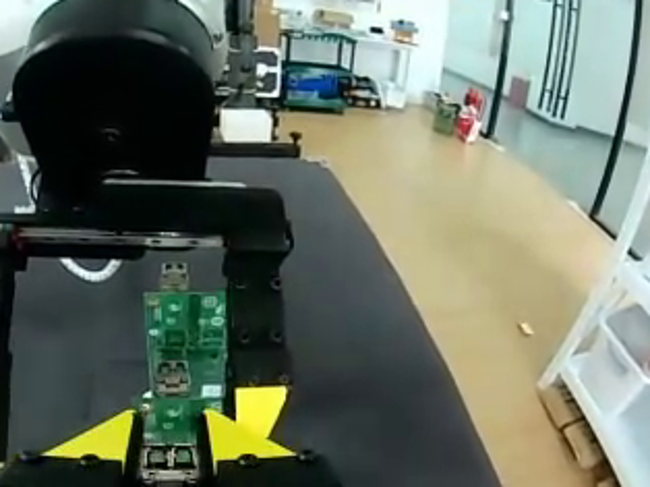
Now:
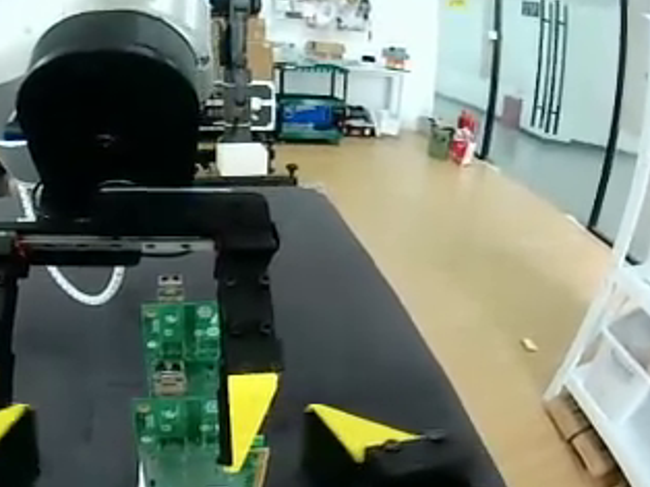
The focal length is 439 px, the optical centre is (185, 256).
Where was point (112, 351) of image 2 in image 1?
[113, 324]
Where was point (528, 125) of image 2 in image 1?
[535, 107]
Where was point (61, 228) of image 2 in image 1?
[61, 221]
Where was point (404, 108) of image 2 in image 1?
[411, 82]
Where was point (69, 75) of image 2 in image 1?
[70, 62]
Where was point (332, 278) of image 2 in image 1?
[335, 258]
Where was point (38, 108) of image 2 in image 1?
[36, 96]
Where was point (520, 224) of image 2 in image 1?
[523, 206]
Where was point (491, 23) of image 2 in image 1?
[503, 4]
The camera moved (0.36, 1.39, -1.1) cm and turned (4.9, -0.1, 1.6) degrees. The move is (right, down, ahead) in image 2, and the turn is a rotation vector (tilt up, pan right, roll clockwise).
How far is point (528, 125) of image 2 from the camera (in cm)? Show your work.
In image 1: (535, 107)
Lens distortion: too large to triangulate
Depth ~ 307.1 cm
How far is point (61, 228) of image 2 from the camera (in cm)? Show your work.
In image 1: (61, 221)
Lens distortion: small
Corrected for the turn = (61, 221) rotated by (-4.9, 0.1, -1.6) degrees = (62, 262)
Parallax in y = 262 - 228 = 34 px
Pixels from centre = 262 - 256 = 6 px
Depth = (focal length * move down - pixels from centre * move ahead) / parallax = (439 * 1.39 - 6 * (-1.1)) / 34 = (610.21 - (-6.6)) / 34 = 616.81 / 34 = 18.1 cm
